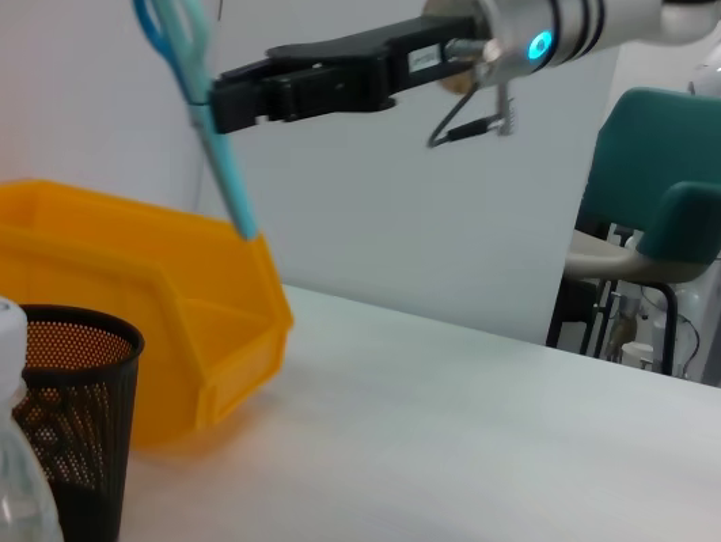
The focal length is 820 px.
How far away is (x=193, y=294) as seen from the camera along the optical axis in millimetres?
582

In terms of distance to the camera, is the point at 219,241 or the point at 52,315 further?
the point at 219,241

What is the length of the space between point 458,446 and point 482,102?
14.96 inches

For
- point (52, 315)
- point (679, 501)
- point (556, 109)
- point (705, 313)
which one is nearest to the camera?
point (52, 315)

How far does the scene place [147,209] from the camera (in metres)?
0.582

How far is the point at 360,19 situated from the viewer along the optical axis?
822mm

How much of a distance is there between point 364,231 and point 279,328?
0.326 m

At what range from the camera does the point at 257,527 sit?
0.433 metres

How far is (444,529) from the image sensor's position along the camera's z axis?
46.5 centimetres

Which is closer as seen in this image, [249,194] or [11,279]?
[11,279]

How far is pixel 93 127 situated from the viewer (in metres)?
0.674

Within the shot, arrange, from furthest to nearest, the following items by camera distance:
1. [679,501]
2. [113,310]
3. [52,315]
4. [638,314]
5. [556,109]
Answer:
1. [638,314]
2. [556,109]
3. [679,501]
4. [113,310]
5. [52,315]

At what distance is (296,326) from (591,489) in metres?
0.313

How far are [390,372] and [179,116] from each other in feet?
1.121

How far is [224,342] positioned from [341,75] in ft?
0.810

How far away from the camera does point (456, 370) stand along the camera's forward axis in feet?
2.363

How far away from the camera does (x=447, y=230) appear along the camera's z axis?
850 mm

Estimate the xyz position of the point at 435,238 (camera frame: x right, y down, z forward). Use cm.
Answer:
(7.7, -3.4, 85.5)

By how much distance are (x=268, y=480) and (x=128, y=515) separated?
8.9cm

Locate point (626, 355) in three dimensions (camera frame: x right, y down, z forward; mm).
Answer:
(670, 213, 2131)

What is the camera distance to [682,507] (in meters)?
0.545

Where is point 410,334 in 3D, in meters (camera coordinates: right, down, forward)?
(0.048, 0.062, 0.796)

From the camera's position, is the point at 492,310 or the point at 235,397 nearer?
the point at 235,397
